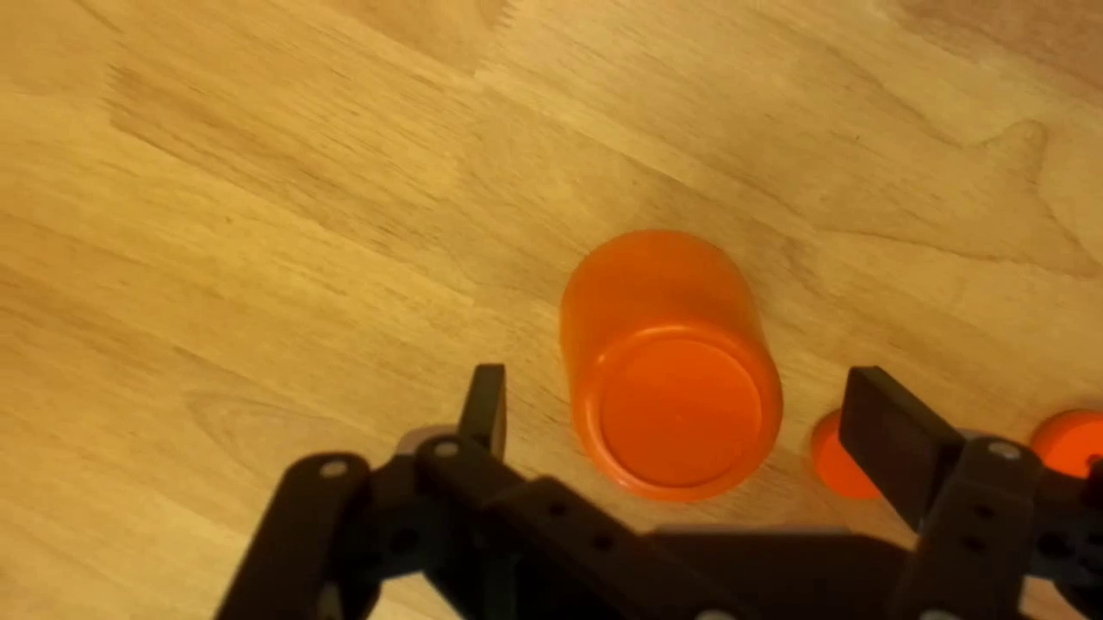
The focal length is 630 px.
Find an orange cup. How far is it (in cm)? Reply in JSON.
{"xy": [672, 373], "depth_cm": 16.0}
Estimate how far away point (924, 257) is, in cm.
23.4
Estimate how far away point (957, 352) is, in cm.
24.3
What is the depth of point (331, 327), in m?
0.262
